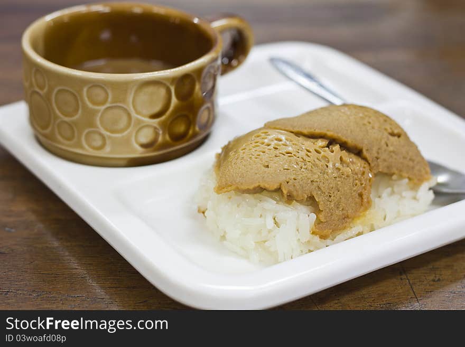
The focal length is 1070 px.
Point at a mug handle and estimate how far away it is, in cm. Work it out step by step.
Location: (233, 40)
Opposite edges: (229, 14), (235, 68)
Size in pixels = √((235 - 229)² + (68 - 14)²) = 54 px
True size ≈ 2.7 cm
Depth = focal length · true size / size in pixels = 1070 · 2.7 / 54 = 53.5 cm
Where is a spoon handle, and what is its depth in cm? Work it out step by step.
Location: (306, 80)
Opposite edges: (269, 58), (345, 103)
Size in pixels = √((345 - 269)² + (103 - 58)²) = 88 px
True size ≈ 4.6 cm
Depth = focal length · true size / size in pixels = 1070 · 4.6 / 88 = 55.9 cm
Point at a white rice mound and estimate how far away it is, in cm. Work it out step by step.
Location: (296, 219)
Opposite edges: (207, 226), (431, 200)
Size in pixels = √((431 - 207)² + (226 - 200)²) = 226 px
True size ≈ 9.2 cm
Depth = focal length · true size / size in pixels = 1070 · 9.2 / 226 = 43.6 cm
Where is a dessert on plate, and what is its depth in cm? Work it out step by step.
Location: (314, 183)
Opposite edges: (200, 210), (421, 157)
Size in pixels = √((421 - 200)² + (210 - 157)²) = 227 px
True size ≈ 9.4 cm
Depth = focal length · true size / size in pixels = 1070 · 9.4 / 227 = 44.3 cm
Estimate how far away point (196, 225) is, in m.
0.453
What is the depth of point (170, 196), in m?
0.473
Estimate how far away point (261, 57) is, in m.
0.591
